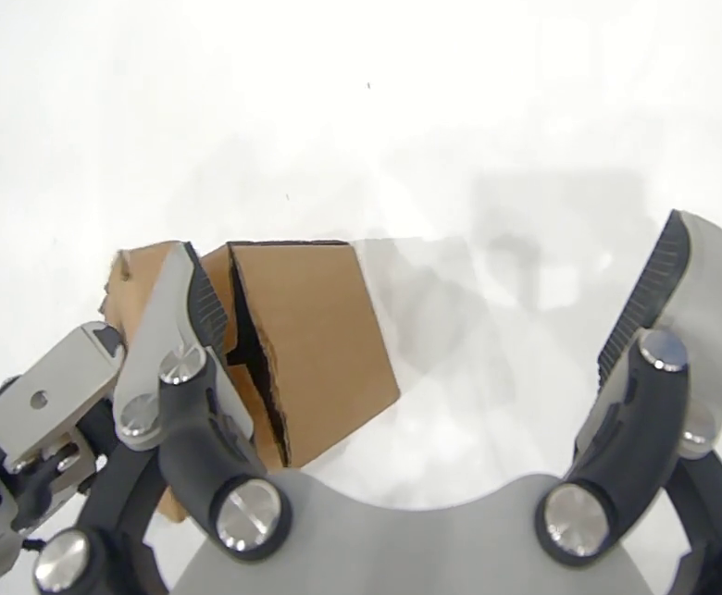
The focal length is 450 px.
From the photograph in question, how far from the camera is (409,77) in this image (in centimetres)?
20.8

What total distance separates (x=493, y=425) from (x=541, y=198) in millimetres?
100

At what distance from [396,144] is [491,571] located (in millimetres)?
191

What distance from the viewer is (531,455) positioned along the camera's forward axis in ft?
0.63

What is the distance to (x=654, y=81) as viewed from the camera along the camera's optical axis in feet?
0.51

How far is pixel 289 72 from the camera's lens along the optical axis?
0.810 ft

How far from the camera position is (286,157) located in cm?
25.1

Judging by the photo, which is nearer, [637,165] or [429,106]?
[637,165]

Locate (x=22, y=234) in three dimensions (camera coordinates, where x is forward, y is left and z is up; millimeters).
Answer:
(404, 294, 53)

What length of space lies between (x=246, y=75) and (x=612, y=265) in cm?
23.0

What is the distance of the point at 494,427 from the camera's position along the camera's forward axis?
0.20m

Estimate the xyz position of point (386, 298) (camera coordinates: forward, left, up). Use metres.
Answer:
(0.222, -0.016, -0.001)

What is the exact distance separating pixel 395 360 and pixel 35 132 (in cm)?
39.3

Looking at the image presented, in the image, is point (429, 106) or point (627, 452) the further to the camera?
point (429, 106)

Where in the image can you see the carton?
(306, 341)

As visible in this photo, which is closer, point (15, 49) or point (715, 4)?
point (715, 4)

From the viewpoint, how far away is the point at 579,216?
0.17m

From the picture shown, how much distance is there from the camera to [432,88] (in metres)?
0.20
